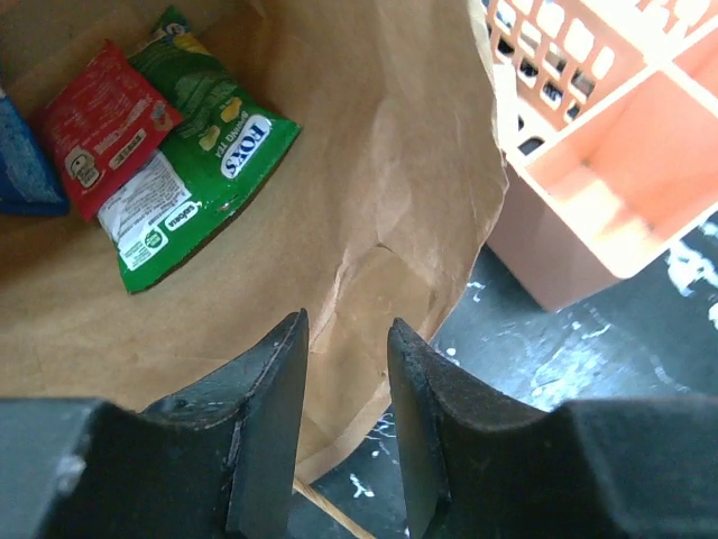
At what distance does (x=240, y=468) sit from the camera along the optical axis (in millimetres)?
69

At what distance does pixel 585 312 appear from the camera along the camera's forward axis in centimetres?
25.3

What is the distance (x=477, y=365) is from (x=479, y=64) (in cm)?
17.3

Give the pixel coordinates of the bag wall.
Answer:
[381,202]

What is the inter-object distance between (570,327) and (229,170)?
226 mm

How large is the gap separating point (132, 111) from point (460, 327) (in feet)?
0.85

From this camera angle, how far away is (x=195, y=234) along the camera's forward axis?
27.4cm

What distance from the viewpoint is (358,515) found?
23.7 cm

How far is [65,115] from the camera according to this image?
0.32 m

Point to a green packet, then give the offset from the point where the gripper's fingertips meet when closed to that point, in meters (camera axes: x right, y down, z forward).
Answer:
[208, 157], offset (-0.090, -0.093, 0.133)

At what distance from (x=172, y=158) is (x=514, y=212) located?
216mm

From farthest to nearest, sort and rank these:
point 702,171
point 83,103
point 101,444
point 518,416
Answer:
point 83,103
point 702,171
point 518,416
point 101,444

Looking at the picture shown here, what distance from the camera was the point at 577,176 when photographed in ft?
0.88

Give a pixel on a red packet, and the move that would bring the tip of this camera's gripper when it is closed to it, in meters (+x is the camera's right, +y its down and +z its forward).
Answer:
[107,124], offset (-0.167, -0.122, 0.152)

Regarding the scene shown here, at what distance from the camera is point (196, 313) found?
26.1cm

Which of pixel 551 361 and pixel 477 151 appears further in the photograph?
pixel 551 361

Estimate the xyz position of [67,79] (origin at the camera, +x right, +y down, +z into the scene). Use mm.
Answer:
(-215, -147, 330)

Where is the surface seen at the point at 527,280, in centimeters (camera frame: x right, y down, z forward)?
(10.1, 0.4, 25.0)

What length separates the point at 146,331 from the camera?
0.26 meters

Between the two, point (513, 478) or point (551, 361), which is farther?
point (551, 361)
